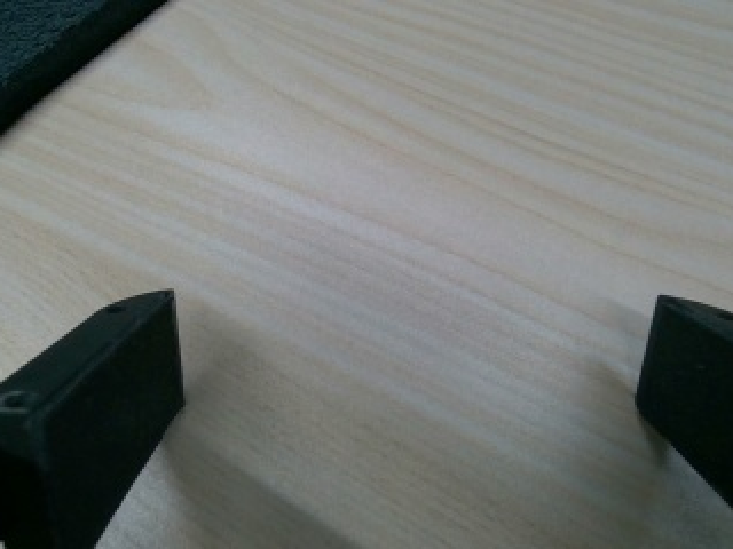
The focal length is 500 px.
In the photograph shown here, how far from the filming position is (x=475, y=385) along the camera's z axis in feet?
0.329

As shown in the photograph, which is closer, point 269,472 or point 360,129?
point 269,472

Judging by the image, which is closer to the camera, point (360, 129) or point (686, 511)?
point (686, 511)

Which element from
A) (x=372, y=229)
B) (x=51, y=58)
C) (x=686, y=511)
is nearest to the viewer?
(x=686, y=511)

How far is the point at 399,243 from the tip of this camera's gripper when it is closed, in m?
0.014

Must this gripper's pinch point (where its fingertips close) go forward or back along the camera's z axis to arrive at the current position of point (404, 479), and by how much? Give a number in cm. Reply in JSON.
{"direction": "back", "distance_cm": 2.1}

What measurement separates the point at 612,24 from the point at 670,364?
0.120 metres

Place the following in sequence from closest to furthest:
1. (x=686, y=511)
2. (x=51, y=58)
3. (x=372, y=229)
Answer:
1. (x=686, y=511)
2. (x=372, y=229)
3. (x=51, y=58)

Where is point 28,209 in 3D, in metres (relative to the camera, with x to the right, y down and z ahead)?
(-0.082, -0.016, 0.118)

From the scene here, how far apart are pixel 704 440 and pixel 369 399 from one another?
5.5cm

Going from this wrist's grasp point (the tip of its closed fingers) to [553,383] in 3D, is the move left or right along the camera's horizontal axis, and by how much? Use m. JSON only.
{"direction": "right", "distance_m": 0.031}

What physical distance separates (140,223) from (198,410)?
0.048 metres

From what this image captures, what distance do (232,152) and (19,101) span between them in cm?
6.2

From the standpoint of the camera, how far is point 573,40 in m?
0.149

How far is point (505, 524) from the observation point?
0.089m

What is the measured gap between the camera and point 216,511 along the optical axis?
89 millimetres

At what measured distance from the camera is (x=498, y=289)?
110mm

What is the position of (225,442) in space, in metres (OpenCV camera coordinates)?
(-0.027, 0.032, 0.094)

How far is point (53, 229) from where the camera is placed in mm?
116

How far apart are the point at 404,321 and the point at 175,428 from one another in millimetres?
50

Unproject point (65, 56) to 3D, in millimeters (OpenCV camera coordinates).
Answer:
(-86, -63, 140)

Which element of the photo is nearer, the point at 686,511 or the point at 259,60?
the point at 686,511

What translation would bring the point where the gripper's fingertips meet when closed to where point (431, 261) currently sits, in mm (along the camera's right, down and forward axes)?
(8, -9, 1)

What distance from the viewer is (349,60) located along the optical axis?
0.144 m

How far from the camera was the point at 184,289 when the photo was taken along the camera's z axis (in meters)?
0.109

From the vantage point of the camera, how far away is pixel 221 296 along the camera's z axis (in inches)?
4.28
